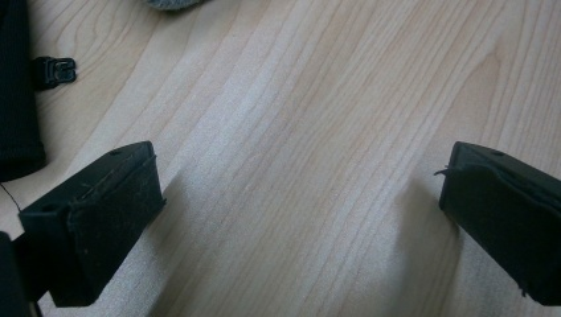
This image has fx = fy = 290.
The spot at pixel x=16, y=15 is more remote from the camera than the spot at pixel x=515, y=210 by 0.051 m.
